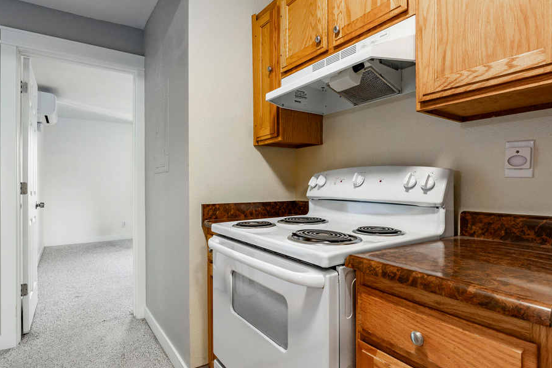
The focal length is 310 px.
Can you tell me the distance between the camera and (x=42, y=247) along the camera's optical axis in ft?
16.2

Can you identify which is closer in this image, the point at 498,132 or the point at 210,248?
the point at 498,132

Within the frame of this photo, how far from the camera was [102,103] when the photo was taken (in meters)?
4.68

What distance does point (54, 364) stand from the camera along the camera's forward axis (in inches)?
75.0

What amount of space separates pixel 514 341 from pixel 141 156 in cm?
261

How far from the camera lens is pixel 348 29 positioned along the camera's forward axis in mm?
1251

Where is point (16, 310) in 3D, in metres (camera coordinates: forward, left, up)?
(2.15, 1.79, -0.87)

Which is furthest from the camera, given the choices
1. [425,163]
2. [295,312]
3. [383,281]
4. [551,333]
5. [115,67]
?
[115,67]

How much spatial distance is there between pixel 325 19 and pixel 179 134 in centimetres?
97

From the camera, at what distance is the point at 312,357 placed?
2.83ft

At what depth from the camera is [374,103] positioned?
1.56 metres

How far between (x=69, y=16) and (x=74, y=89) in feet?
6.57

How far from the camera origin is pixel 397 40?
1.03m

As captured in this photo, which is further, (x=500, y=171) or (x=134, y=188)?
(x=134, y=188)

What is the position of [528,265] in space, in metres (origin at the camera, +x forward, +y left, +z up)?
(0.76, -0.61, -0.19)

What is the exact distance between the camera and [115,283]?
3.44 metres

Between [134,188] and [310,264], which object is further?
[134,188]

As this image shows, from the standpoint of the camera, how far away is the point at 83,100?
4.52m

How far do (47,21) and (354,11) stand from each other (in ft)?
7.49

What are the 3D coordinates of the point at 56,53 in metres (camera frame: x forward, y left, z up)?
(2.28, 1.60, 0.95)

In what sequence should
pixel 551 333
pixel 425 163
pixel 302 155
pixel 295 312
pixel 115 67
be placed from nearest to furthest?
pixel 551 333
pixel 295 312
pixel 425 163
pixel 302 155
pixel 115 67

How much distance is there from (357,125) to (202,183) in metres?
0.88

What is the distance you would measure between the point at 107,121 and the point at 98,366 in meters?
5.10
